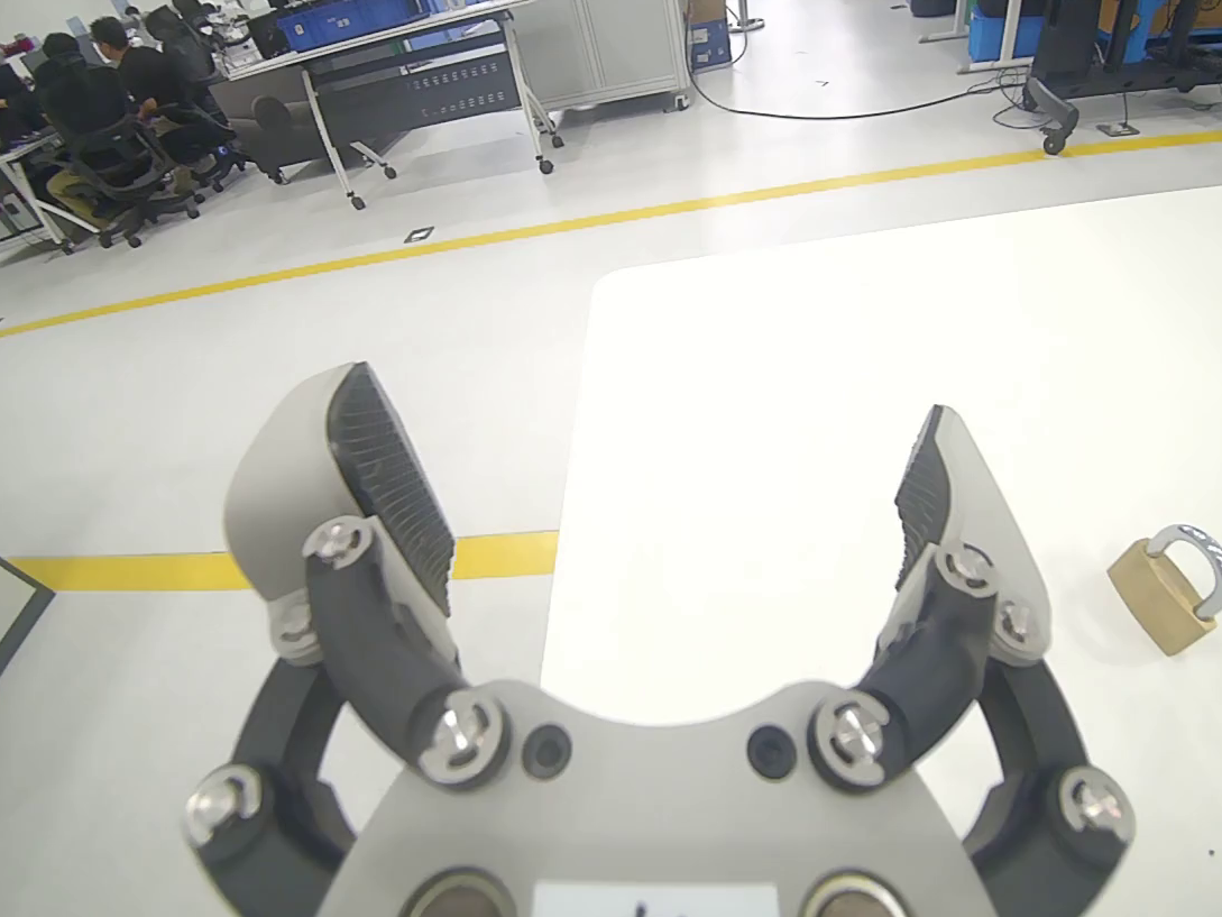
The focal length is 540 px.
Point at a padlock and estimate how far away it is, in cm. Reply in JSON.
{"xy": [1146, 577], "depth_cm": 23.5}
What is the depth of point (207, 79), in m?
3.360
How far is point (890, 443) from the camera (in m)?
0.338
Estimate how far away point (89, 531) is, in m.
1.463
